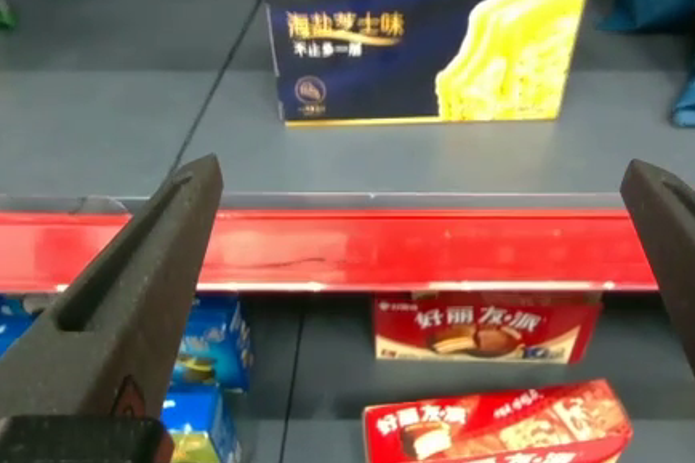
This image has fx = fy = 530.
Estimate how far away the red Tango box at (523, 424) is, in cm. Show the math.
True size ≈ 25.5 cm
Opposite edges: (364, 424), (630, 424)
Apparent size = 630 - 364 = 266 px
Depth = focal length × true size / apparent size = 530 × 25.5 / 266 = 50.8 cm
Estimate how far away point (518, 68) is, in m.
0.310
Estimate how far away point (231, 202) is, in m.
0.262
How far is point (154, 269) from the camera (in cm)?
8.8
